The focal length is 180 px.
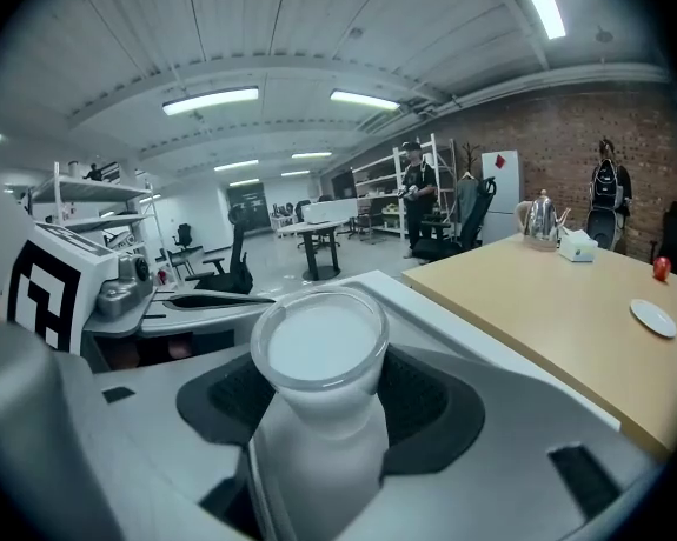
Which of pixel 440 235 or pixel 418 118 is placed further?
pixel 418 118

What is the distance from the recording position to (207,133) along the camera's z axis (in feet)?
7.72

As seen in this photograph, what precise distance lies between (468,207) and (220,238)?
277.81 inches

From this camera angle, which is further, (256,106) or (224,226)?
(224,226)

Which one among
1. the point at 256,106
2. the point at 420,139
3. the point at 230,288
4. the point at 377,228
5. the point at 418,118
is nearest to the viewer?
the point at 230,288

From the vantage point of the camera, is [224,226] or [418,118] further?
[224,226]

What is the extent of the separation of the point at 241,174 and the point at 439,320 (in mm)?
6667

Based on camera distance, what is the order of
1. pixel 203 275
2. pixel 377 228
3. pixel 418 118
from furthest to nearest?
pixel 377 228 → pixel 418 118 → pixel 203 275

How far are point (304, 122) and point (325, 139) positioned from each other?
124.2 cm

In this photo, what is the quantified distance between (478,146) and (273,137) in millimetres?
4264

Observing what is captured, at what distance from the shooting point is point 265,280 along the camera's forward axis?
2657mm

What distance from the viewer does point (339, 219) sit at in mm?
2218

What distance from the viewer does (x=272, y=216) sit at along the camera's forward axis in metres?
5.65

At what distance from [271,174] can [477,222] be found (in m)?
6.09

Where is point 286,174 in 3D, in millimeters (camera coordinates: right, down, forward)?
(-1803, -3370, 5576)

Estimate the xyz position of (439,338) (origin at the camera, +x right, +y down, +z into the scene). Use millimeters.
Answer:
(146, 99, 235)

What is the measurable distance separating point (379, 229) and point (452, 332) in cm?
494.7

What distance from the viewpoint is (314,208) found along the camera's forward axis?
2.07 meters

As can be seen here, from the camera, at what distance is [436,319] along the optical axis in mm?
285

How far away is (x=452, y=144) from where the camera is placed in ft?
8.29

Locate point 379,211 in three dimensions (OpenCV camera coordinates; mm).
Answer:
(994, -1406, 4061)

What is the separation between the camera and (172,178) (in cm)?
346.5

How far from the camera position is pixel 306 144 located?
14.035 feet
